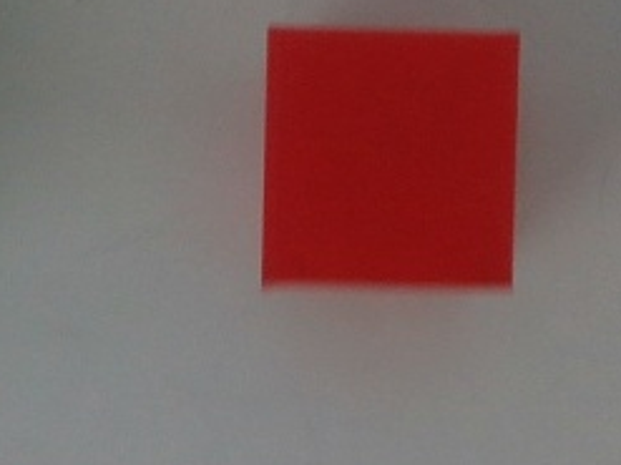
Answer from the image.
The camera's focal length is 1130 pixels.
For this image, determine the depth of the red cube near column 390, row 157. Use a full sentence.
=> The range from the camera to the red cube near column 390, row 157 is 21.9 centimeters.
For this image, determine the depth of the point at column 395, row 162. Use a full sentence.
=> The range from the camera to the point at column 395, row 162 is 21.9 centimeters.
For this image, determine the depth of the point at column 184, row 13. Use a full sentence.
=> The range from the camera to the point at column 184, row 13 is 27.3 centimeters.
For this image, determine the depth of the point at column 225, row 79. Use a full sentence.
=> The range from the camera to the point at column 225, row 79 is 27.3 centimeters.
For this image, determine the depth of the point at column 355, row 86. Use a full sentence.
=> The range from the camera to the point at column 355, row 86 is 22.0 centimeters.
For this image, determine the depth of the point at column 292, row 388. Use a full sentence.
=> The range from the camera to the point at column 292, row 388 is 27.1 centimeters.
